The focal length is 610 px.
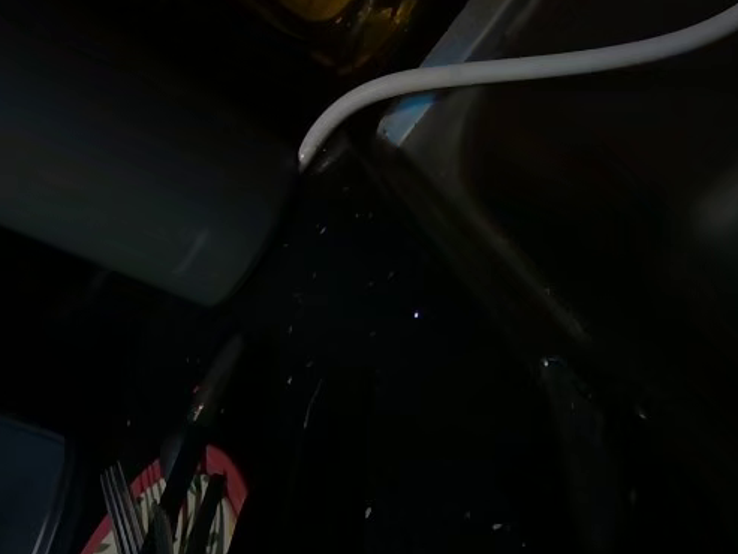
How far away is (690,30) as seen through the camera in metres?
0.273

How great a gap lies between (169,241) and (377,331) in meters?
0.148

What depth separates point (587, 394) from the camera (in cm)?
12.3

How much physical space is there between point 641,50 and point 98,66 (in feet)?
0.823

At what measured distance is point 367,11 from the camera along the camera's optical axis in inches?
13.74

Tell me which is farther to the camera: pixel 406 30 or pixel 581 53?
pixel 406 30

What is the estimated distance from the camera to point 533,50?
0.312 metres

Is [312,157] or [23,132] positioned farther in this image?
[312,157]

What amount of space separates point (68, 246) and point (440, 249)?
0.669 feet

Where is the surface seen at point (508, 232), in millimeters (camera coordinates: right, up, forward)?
(62, 20, 269)

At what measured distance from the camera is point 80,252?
1.056 ft

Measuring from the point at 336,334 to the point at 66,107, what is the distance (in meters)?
0.161

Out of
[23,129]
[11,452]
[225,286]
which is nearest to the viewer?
[23,129]

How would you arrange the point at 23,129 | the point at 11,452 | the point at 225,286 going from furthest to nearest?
1. the point at 11,452
2. the point at 225,286
3. the point at 23,129

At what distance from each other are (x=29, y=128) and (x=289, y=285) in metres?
0.132

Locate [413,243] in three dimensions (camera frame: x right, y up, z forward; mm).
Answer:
(17, 13, 232)

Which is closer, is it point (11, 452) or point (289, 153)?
point (289, 153)

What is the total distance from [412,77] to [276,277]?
123 mm

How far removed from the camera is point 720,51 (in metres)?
0.314

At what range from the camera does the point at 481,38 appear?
1.046 ft

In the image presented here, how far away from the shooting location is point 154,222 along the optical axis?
0.310 metres

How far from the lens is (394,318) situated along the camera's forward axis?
0.706ft

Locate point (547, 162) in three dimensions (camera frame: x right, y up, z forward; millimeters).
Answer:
(94, 60, 316)
